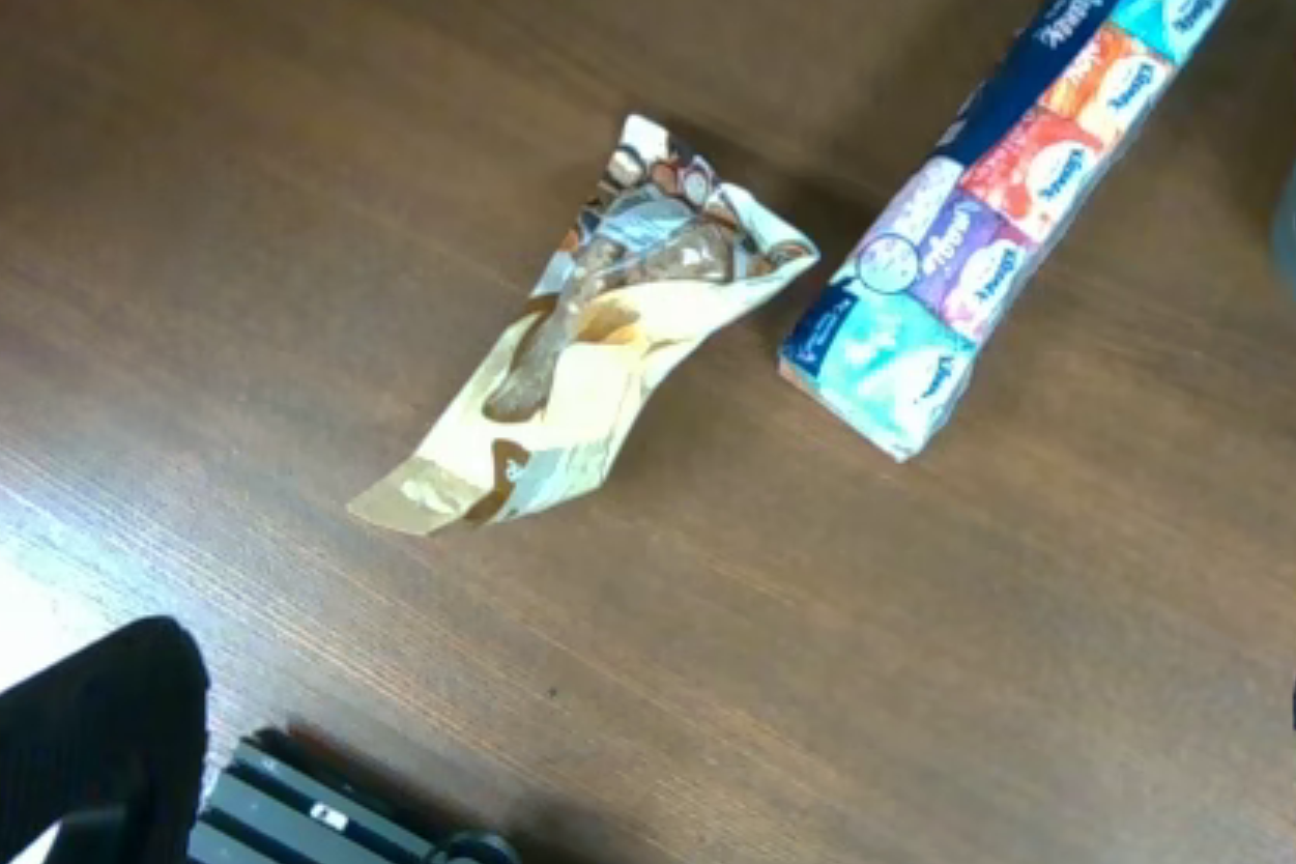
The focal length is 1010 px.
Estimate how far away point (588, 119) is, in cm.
50.1
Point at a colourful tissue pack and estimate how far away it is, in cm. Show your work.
Position in the image: (881, 346)
Edges: (943, 141), (1067, 224)
Apparent size = sqrt((1067 - 943)**2 + (224 - 141)**2) = 149 px
Real size ~ 6.5 cm
Depth = focal length * real size / apparent size = 1010 * 6.5 / 149 = 44.1 cm
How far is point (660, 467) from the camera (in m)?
0.47
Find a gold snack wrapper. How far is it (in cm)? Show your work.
Position in the image: (675, 256)
Edges: (480, 524), (726, 183)
Apparent size = sqrt((726 - 480)**2 + (524 - 183)**2) = 420 px
Real size ~ 17.7 cm
Depth = focal length * real size / apparent size = 1010 * 17.7 / 420 = 42.6 cm
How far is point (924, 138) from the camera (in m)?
0.51
